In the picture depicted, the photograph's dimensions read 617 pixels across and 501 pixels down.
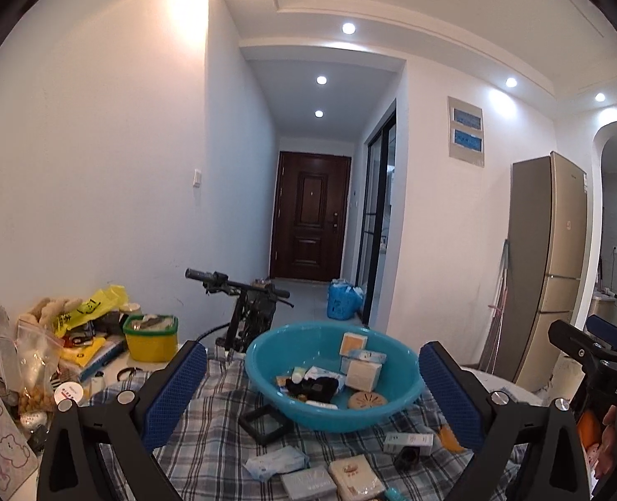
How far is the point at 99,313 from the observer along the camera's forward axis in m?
0.45

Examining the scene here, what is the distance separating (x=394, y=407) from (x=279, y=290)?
794 millimetres

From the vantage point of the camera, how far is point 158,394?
0.07m

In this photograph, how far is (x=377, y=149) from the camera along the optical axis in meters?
2.75

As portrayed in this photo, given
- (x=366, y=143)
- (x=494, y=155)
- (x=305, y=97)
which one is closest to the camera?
(x=494, y=155)

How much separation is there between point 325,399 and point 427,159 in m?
1.60

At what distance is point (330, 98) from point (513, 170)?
198.1 cm

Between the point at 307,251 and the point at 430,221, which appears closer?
the point at 430,221

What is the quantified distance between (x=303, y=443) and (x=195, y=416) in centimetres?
18.5

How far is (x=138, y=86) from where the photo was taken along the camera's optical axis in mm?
637

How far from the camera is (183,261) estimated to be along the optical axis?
126.1 centimetres

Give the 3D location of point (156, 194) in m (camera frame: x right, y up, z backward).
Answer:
(-0.649, 0.249, -0.942)

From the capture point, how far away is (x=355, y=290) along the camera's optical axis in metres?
2.81

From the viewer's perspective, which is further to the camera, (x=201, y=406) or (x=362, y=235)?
(x=362, y=235)

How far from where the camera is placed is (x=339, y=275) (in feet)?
14.21

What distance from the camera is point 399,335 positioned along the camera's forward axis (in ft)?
5.47

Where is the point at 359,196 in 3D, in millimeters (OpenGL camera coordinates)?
(704, 752, -3454)

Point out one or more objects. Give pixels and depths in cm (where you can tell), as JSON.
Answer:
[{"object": "yellow tub", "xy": [151, 337], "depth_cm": 46.7}, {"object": "bicycle", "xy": [251, 304]}, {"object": "long white box", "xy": [408, 438], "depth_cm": 29.8}, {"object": "teal basin", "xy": [272, 354], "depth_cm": 50.6}, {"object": "plaid cloth", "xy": [213, 437], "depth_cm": 28.6}, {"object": "grey box", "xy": [309, 484], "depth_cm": 22.6}]
